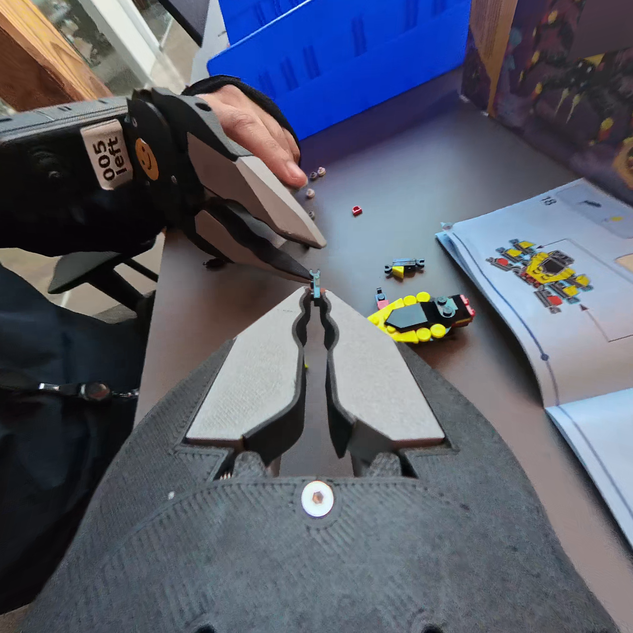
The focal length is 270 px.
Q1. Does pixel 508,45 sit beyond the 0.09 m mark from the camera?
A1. Yes.

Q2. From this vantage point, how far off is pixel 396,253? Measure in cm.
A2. 20.7 cm.

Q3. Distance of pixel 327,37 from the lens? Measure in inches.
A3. 9.3 in.

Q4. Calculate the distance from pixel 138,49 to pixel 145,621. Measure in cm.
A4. 544.7 cm.

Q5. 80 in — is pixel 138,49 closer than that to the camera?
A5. No.

